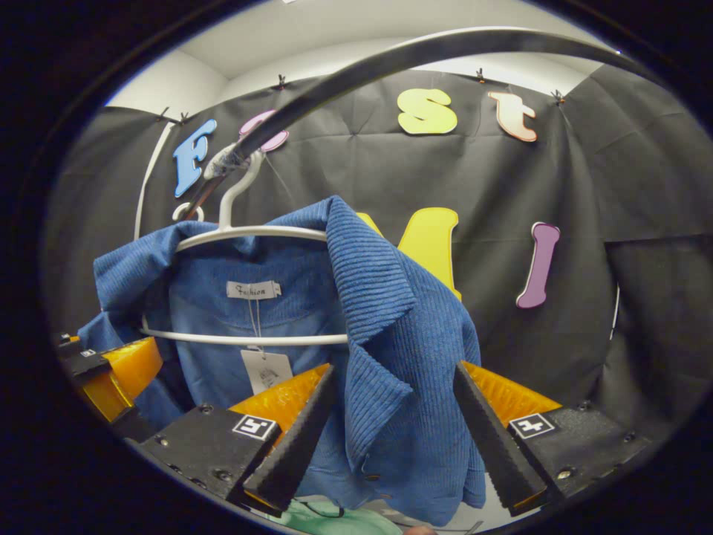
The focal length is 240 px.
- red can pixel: not visible
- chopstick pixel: chopstick not found
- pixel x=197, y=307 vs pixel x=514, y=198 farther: pixel x=514, y=198
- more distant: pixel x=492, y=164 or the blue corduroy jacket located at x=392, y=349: pixel x=492, y=164
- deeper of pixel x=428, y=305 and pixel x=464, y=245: pixel x=464, y=245
